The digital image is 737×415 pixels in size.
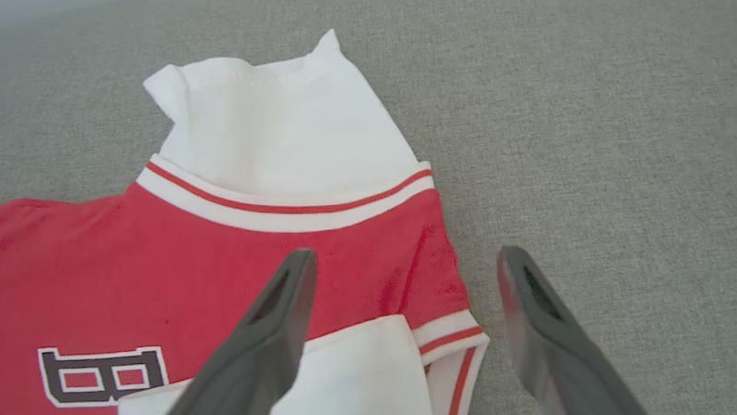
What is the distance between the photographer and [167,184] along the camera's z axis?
0.241m

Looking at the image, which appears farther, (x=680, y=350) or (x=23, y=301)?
(x=23, y=301)

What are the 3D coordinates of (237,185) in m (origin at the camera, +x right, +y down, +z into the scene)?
(-0.066, -0.011, 0.241)

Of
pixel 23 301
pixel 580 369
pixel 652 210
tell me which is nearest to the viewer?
pixel 580 369

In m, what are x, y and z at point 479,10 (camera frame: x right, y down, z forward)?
(0.072, -0.129, 0.292)

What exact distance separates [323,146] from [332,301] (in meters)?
0.083

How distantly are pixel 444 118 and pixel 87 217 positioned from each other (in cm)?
19.9

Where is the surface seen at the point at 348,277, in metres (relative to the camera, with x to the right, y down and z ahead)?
(-0.009, 0.032, 0.212)

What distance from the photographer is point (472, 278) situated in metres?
0.210

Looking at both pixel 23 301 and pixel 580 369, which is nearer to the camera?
pixel 580 369

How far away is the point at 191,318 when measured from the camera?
0.223m

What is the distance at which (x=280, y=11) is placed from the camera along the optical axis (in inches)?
12.62

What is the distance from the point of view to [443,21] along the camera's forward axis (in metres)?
0.290

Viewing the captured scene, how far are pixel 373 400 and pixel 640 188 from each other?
16.5cm

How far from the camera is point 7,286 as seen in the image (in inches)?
9.72

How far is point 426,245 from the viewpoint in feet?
0.668

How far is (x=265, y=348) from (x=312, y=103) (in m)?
0.196

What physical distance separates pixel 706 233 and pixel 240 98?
24.9 cm

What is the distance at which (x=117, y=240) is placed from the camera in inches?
9.70

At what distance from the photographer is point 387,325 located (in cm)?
18.9

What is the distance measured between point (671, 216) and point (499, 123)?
99mm

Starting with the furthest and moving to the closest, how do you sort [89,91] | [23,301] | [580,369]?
1. [89,91]
2. [23,301]
3. [580,369]

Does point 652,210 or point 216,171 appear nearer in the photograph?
point 652,210
